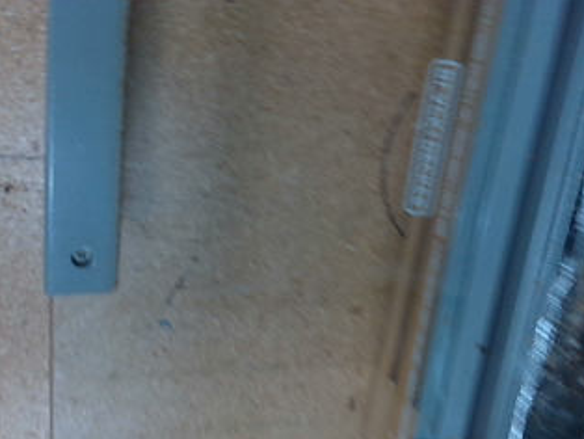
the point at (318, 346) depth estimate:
308 millimeters
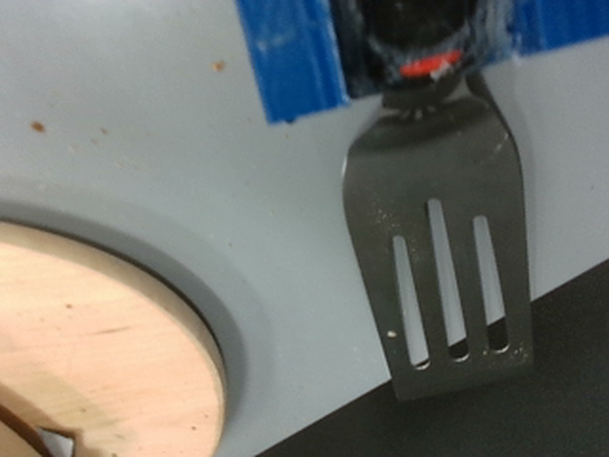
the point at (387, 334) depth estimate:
165 millimeters
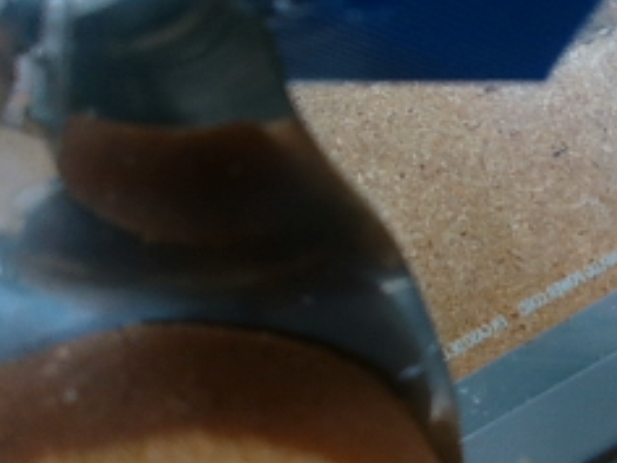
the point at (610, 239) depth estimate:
208 millimeters
